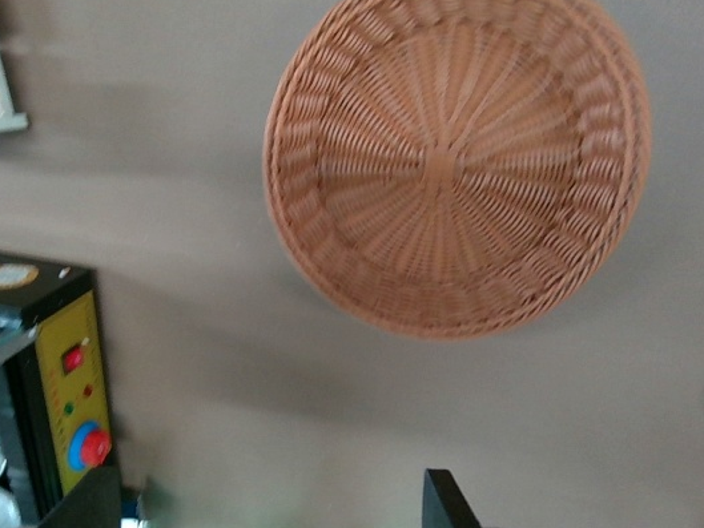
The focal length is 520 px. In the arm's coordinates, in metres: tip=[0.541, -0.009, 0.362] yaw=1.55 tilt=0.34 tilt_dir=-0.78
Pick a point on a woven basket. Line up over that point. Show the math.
Woven basket: at (457, 161)
Spot straight below the gripper: (387, 221)
Error right in the image ≈ 0.057 m
Error up in the image ≈ 0.055 m
Image right, in the arm's axes = (cos(yaw), sin(yaw)) = (cos(1.55), sin(1.55)) = (0.021, 1.000)
Image up, in the arm's axes = (-sin(yaw), cos(yaw)) = (-1.000, 0.021)
Move = error right × image right + error up × image up = 0.057 × (0.021, 1.000) + 0.055 × (-1.000, 0.021) = (-0.054, 0.058) m
Goal = tip + move = (0.541, -0.009) + (-0.054, 0.058) = (0.487, 0.049) m
Distance to move = √((-0.054)² + 0.058²) = 0.079 m
Already lined up (within 0.02 m)? 0.079 ≥ 0.02, so no
